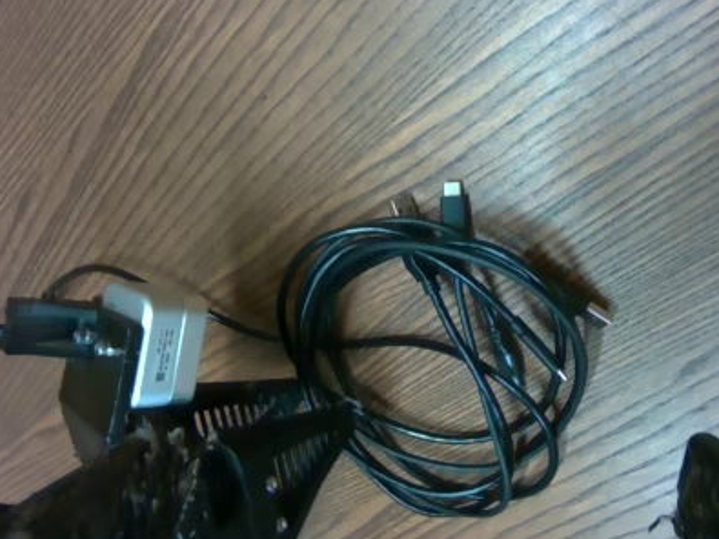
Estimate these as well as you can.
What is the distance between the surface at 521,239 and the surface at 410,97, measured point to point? 0.084 metres or so.
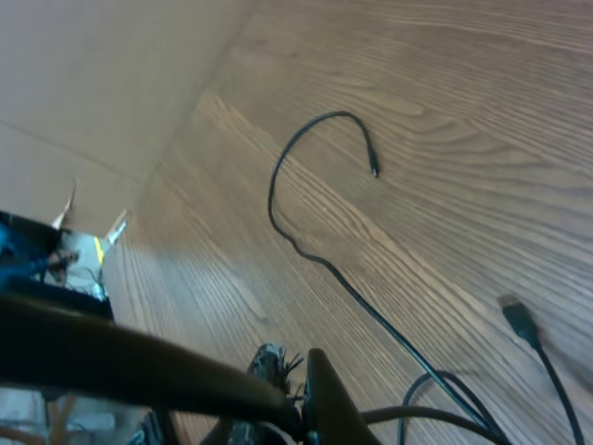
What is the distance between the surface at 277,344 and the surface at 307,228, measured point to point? 0.134 metres or so.
